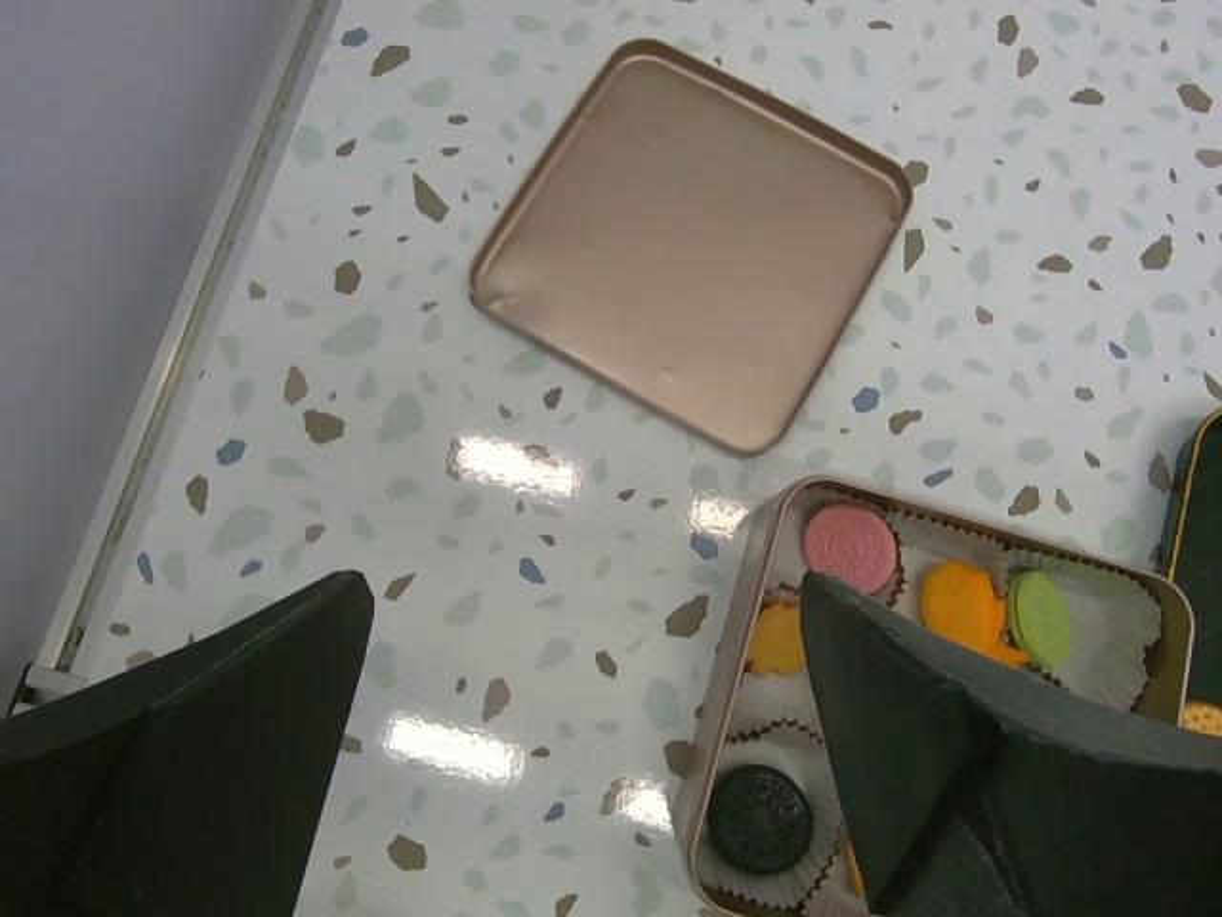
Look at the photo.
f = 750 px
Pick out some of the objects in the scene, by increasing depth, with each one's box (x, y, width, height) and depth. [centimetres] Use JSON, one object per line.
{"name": "rectangular metal tin", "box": [674, 478, 519, 439], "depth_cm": 32.2}
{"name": "black round cookie", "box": [708, 764, 105, 111], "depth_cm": 33.2}
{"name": "green round cookie", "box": [1012, 571, 61, 96], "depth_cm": 34.2}
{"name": "orange cookie", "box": [748, 602, 58, 74], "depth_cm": 34.4}
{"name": "orange cookie", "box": [922, 560, 105, 107], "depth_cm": 34.4}
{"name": "pink round cookie", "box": [804, 504, 93, 90], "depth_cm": 34.6}
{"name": "white paper liner", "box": [697, 726, 145, 181], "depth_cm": 34.9}
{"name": "white paper liner", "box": [1010, 550, 153, 161], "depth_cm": 34.9}
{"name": "white paper liner", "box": [727, 669, 96, 67], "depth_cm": 35.4}
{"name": "white paper liner", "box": [888, 512, 120, 115], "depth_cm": 36.1}
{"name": "white paper liner", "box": [766, 485, 145, 121], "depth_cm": 36.5}
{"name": "rectangular metal tin", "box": [470, 40, 441, 415], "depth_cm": 40.2}

